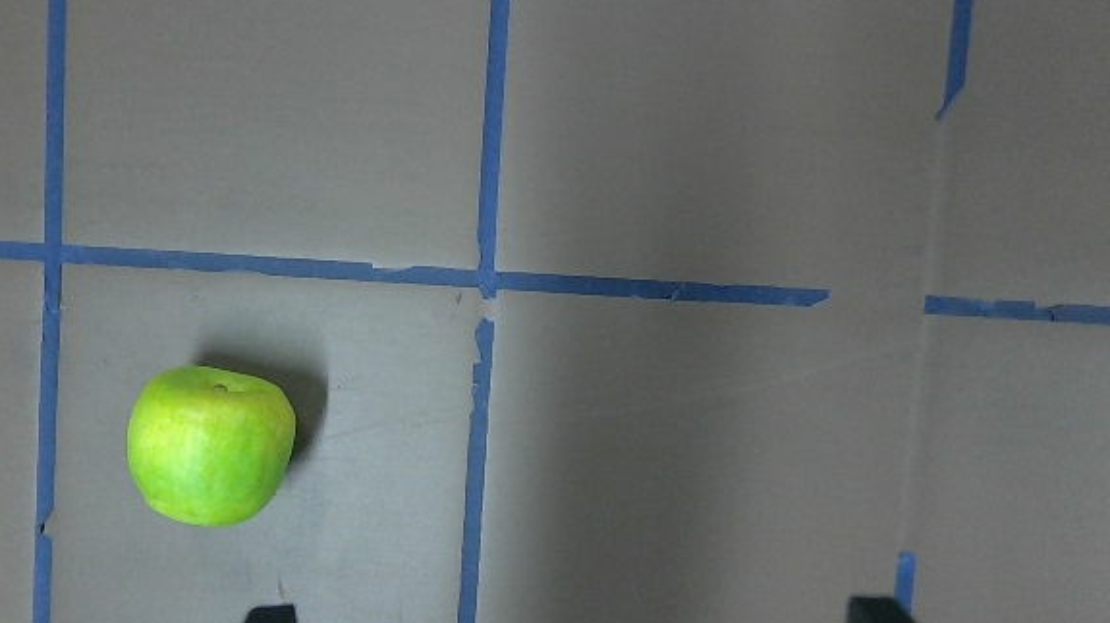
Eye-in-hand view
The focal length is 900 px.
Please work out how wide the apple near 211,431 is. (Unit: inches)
Somewhere near 3.0in.

